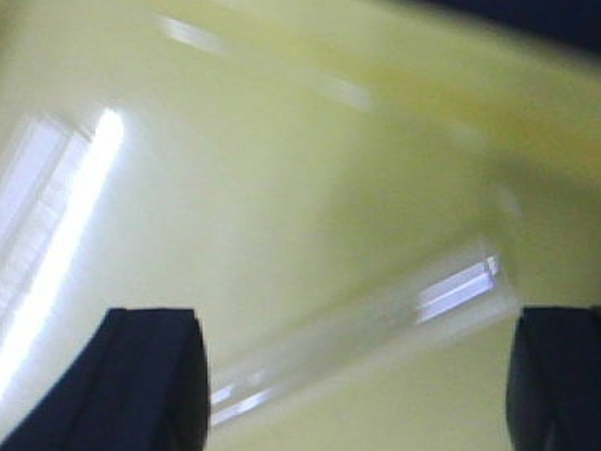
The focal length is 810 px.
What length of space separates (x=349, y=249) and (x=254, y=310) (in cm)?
3.7

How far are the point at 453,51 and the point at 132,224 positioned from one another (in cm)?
13.2

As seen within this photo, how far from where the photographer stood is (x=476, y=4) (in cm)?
23.2

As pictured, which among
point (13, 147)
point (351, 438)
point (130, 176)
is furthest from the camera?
point (13, 147)

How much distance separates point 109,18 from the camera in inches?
11.52

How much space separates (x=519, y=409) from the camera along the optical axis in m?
0.112

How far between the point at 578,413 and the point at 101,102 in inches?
9.24

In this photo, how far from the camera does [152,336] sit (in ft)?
0.349

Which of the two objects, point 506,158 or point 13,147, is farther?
point 13,147

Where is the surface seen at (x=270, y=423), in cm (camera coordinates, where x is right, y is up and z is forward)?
(-0.9, -6.0, 25.4)

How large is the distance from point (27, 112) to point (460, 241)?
172 millimetres

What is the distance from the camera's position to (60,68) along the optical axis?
30.2 cm

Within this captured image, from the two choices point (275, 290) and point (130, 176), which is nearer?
point (275, 290)

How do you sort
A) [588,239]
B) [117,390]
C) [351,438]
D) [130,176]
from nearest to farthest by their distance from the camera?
[117,390]
[588,239]
[351,438]
[130,176]

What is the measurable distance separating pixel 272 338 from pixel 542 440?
0.161 meters

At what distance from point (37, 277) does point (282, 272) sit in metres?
0.098

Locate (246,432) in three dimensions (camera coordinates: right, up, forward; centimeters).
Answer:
(-1.6, -6.3, 25.7)

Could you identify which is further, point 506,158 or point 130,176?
point 130,176

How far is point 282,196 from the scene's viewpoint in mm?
256

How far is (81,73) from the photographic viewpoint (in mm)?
297

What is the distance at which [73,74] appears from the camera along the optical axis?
29.9cm

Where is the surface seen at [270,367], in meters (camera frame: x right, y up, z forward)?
(-0.009, -0.043, 0.255)

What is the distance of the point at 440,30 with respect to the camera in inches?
8.11
